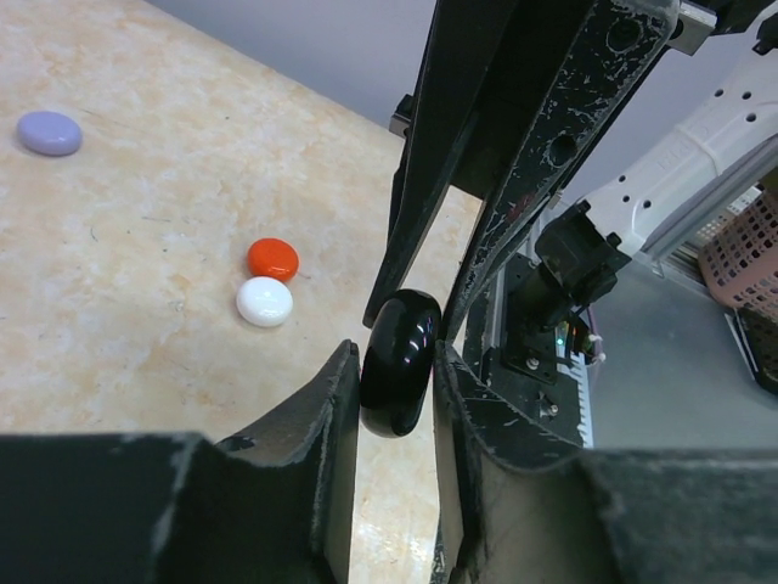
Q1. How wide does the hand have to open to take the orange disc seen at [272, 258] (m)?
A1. ~0.048 metres

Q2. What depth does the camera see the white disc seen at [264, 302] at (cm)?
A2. ~41.4 centimetres

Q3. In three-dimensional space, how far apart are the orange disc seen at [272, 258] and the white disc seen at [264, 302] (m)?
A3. ~0.053 metres

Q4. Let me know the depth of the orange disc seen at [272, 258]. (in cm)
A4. ~44.8 centimetres

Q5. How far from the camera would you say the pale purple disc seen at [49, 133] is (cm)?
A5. ~43.4 centimetres

